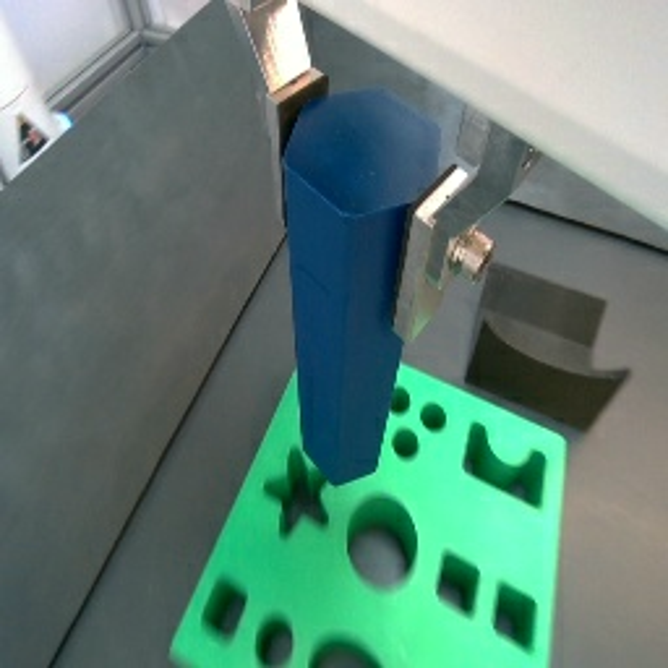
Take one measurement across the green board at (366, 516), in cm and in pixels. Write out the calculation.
Real size ≈ 25.0 cm
Endpoints: (230, 516), (559, 516)
Apparent size = 559 − 230 = 329 px
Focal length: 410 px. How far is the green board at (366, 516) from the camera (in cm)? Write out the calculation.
Depth = focal length × real size / apparent size = 410 × 25.0 / 329 = 31.2 cm
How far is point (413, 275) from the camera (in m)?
0.127
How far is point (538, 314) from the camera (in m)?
0.441
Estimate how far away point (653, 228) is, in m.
0.496
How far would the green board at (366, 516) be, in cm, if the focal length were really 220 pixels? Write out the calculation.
Depth = focal length × real size / apparent size = 220 × 25.0 / 329 = 16.7 cm
